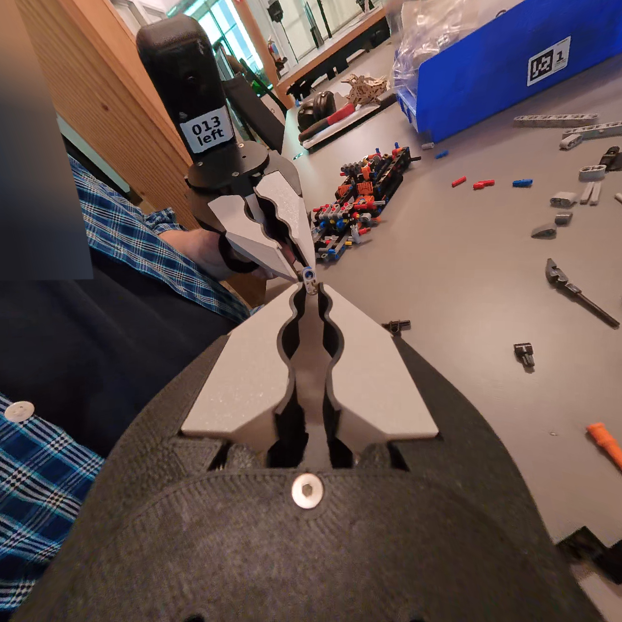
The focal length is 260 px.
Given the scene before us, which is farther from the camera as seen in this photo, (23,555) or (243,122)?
(243,122)

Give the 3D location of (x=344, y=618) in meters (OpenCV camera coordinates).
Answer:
(0.005, 0.043, 0.036)

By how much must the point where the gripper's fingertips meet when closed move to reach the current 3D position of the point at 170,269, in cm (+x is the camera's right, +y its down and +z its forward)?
(-15.4, -3.1, 13.2)

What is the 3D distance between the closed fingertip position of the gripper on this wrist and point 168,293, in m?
0.187

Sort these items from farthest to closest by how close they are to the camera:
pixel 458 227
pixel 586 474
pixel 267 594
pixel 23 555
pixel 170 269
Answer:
pixel 170 269
pixel 458 227
pixel 23 555
pixel 586 474
pixel 267 594

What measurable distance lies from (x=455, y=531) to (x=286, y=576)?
0.095ft

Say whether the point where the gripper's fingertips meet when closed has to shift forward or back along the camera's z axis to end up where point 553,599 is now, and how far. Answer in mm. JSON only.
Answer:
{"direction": "back", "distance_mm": 114}

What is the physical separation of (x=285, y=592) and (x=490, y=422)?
0.160 meters

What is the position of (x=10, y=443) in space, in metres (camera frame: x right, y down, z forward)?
(-0.168, 0.074, 0.146)

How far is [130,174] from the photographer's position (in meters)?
0.609

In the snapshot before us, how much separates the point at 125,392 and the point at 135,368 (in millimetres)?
20

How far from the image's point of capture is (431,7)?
403mm

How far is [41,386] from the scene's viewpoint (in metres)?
0.164

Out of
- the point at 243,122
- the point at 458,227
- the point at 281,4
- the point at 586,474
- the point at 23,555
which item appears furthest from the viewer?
the point at 281,4

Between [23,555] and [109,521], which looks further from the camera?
[23,555]

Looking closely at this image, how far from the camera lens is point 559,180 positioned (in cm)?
23.8

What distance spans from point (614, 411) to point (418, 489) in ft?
0.513

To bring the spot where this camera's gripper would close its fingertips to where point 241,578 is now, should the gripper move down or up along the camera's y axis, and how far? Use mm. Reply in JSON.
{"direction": "down", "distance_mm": 55}

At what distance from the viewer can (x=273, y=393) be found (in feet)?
0.239

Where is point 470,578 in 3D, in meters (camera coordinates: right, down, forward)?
(0.024, 0.041, 0.040)

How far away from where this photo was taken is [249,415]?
0.067m

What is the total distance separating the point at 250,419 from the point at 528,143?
0.403 m

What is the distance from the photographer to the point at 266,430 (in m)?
0.068

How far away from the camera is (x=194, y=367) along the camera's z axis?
81mm

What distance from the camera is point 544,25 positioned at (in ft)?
0.958

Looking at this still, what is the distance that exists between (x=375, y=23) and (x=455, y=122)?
164.1 cm

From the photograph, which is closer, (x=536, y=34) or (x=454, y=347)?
(x=454, y=347)
